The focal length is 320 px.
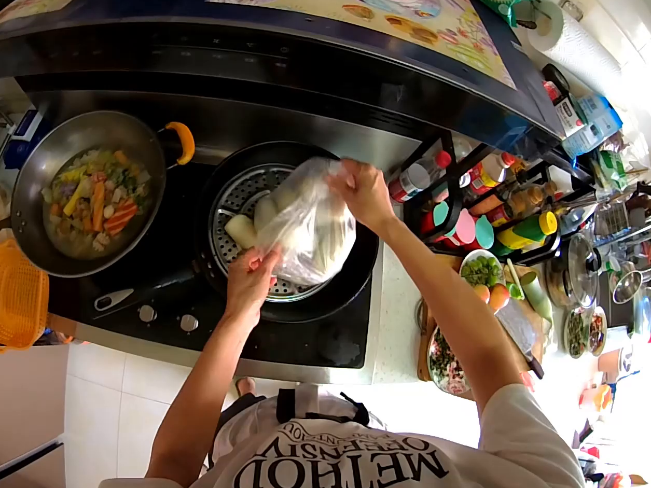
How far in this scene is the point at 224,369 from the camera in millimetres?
369

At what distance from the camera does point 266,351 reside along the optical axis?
2.086 ft

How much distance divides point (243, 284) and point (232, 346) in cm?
8.3

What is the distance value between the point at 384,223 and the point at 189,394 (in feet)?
1.099

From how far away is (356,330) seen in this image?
0.703 meters

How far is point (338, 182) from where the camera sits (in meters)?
0.465

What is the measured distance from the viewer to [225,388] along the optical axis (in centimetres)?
36.6

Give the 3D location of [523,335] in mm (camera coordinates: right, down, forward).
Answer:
(599, 274, 790)

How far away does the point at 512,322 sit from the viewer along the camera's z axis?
2.615ft

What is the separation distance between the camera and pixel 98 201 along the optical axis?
49.2cm

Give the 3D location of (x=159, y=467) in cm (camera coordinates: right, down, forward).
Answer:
(-17.9, 26.7, 26.6)

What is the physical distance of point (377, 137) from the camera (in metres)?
0.859

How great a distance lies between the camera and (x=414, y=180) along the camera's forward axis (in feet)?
2.288

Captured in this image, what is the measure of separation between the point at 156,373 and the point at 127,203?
1067 millimetres

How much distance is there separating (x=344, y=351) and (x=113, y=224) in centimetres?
54.8

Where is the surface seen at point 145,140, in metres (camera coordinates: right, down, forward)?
(-0.343, -0.200, 0.519)

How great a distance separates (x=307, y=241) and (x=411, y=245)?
159mm

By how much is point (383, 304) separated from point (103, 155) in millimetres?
720
